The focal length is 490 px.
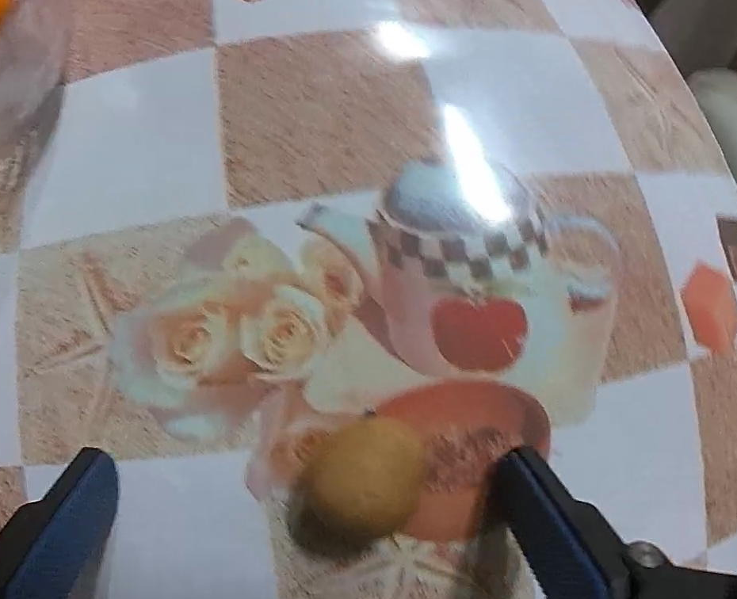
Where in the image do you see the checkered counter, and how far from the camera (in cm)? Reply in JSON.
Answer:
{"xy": [318, 110], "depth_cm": 14.1}

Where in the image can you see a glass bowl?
(1, 94)

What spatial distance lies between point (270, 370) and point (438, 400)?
43 millimetres

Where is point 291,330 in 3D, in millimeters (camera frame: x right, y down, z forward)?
(-19, 8, 122)

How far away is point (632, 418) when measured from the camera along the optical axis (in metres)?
0.125

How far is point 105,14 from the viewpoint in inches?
5.76

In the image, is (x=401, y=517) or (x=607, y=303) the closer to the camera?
(x=401, y=517)

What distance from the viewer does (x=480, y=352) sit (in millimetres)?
126

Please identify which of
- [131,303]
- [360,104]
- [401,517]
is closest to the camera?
[401,517]

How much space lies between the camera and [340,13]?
0.154 m

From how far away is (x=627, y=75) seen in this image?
163 mm

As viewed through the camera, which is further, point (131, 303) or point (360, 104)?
point (360, 104)

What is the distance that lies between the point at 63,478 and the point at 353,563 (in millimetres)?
72

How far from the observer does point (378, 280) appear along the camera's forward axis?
0.420ft

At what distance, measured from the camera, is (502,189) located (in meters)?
0.139

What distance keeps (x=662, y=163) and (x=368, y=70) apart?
4.36 inches

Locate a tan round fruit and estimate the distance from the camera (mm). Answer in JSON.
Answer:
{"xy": [366, 475], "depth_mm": 92}

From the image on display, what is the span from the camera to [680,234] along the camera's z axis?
144 mm

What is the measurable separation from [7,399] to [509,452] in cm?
13.6

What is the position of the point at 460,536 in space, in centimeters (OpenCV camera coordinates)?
(2.5, 6.0, 11.2)
